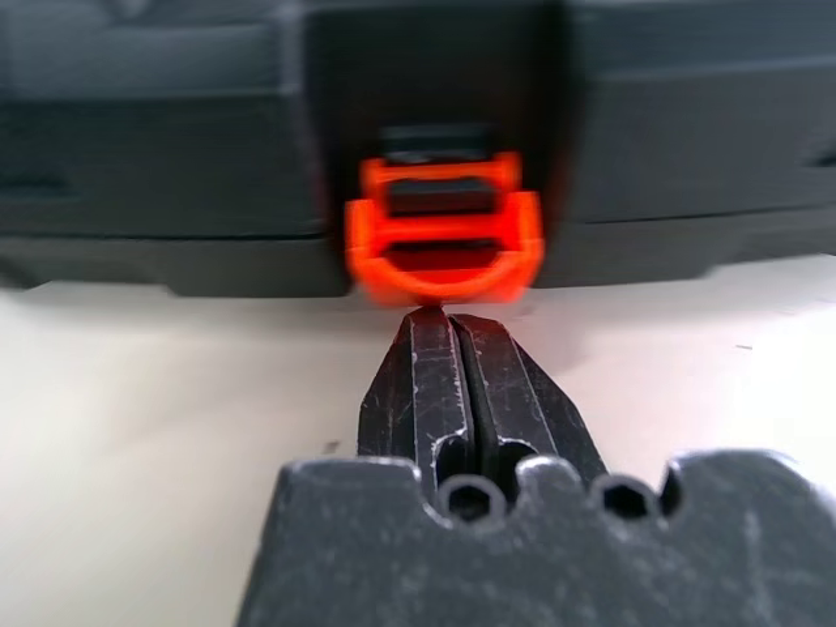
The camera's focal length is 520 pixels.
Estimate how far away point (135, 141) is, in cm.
7.1
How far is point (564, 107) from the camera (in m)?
0.07
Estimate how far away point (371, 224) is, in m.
0.08
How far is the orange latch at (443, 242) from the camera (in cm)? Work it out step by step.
Physical size ≈ 2.2 cm
Opposite edges: (441, 163), (446, 301)
Size in pixels = sqrt((446 - 441)^2 + (301 - 163)^2) = 138 px
Distance = focal length * physical size / size in pixels = 520 * 2.2 / 138 = 8.3 cm
